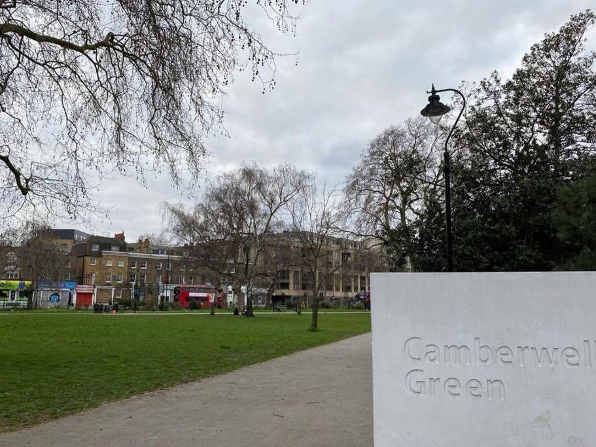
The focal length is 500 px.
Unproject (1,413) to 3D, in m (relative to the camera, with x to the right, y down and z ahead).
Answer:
(-4.03, 2.59, 6.77)

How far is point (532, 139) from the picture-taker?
14.2 meters

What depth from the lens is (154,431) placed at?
19.2 feet

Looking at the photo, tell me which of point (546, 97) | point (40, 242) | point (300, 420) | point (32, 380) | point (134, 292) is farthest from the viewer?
point (134, 292)

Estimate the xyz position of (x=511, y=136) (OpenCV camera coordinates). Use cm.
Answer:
(620, -252, 1447)

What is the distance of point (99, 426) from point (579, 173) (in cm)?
1260

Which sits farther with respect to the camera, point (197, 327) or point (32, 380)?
point (197, 327)

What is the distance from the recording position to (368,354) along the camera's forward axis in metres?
15.2

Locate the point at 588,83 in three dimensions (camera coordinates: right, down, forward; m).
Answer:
(8.35, -4.03, 14.37)

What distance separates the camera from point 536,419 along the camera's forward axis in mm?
3476

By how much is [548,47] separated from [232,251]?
1250 inches

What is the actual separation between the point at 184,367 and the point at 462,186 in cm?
942

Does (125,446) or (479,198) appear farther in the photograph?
(479,198)

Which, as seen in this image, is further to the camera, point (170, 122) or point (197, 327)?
point (197, 327)

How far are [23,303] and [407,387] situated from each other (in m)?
69.7

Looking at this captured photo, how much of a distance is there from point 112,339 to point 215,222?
22605 millimetres

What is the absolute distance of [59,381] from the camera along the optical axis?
30.7 feet

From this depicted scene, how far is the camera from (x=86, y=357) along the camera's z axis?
13.3 m

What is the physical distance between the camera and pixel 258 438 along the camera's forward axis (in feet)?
18.2

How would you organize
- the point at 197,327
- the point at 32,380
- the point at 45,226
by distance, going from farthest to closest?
the point at 197,327, the point at 45,226, the point at 32,380

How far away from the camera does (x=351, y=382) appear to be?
985cm

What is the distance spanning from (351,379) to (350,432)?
4.42m

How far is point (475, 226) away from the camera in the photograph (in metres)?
13.7
